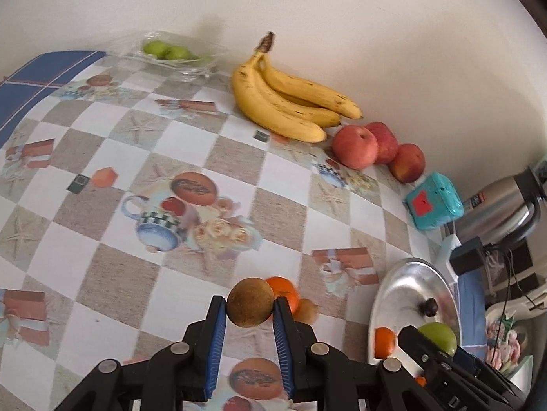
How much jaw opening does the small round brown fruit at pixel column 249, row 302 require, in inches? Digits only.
0.9
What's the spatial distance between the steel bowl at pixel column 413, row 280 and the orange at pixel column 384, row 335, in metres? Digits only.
0.123
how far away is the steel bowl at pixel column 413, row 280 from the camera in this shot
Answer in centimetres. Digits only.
28.1
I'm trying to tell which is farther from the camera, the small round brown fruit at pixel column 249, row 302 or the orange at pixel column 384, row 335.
orange
